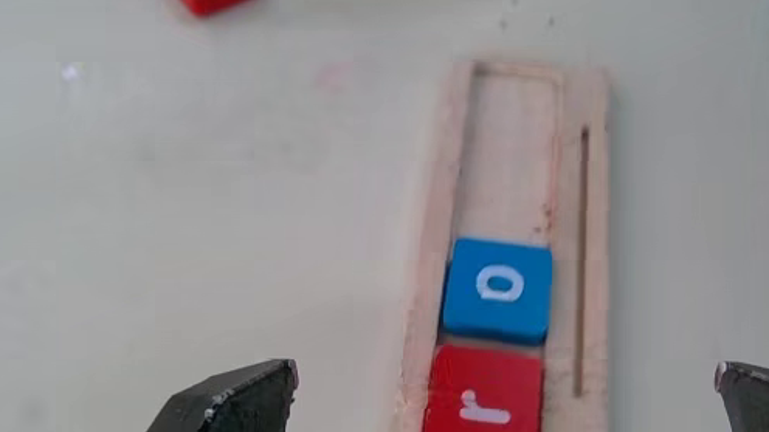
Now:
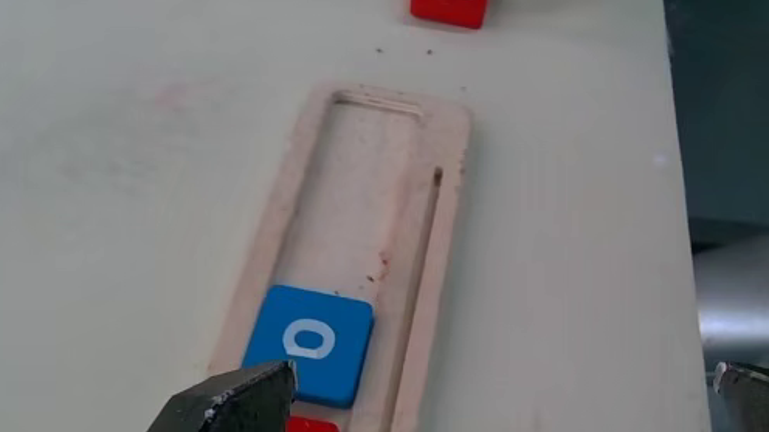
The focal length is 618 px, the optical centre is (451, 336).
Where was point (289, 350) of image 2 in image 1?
[483, 294]
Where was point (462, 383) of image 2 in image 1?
[636, 319]
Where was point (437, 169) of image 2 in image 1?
[584, 127]
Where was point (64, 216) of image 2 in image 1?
[250, 189]
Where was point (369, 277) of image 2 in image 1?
[537, 229]
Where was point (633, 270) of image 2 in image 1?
out of view
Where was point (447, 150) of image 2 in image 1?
[589, 109]
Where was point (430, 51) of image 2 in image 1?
[551, 21]
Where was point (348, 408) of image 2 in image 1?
[540, 344]
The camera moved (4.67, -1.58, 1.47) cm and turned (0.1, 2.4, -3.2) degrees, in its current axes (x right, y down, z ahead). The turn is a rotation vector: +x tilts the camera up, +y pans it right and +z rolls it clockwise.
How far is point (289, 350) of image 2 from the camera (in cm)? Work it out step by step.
In image 1: (483, 294)
Lens distortion: small
Without the rotation = (483, 294) rotated by (-0.1, -2.4, 3.2) degrees = (459, 296)
Parallax in x = 459 - 289 = 170 px
Pixels from centre = 459 - 451 = 8 px
Depth = (focal length * move right - pixels from centre * move ahead) / parallax = (618 * 4.67 - 8 * 1.47) / 170 = (2886.06 - 11.76) / 170 = 2874.3 / 170 = 16.9 cm
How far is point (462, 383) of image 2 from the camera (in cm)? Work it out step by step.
In image 1: (636, 319)
Lens distortion: small
Without the rotation = (636, 319) rotated by (-0.1, -2.4, 3.2) degrees = (609, 330)
Parallax in x = 609 - 462 = 147 px
Pixels from centre = 609 - 451 = 158 px
Depth = (focal length * move right - pixels from centre * move ahead) / parallax = (618 * 4.67 - 158 * 1.47) / 147 = (2886.06 - 232.26) / 147 = 2653.8 / 147 = 18.1 cm
